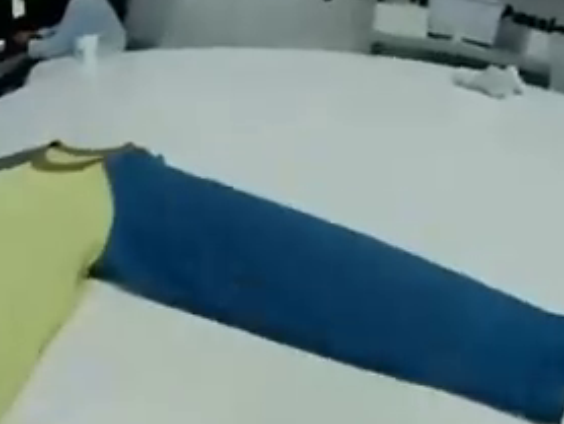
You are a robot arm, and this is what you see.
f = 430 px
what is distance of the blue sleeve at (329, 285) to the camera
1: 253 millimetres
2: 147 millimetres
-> 1
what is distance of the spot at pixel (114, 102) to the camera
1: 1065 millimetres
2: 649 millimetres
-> 2
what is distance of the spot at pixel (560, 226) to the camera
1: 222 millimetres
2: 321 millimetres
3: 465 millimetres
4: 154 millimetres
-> 2
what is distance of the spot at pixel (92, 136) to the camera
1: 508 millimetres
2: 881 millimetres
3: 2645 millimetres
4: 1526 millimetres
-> 1
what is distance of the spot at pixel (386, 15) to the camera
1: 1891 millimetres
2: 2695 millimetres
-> 1
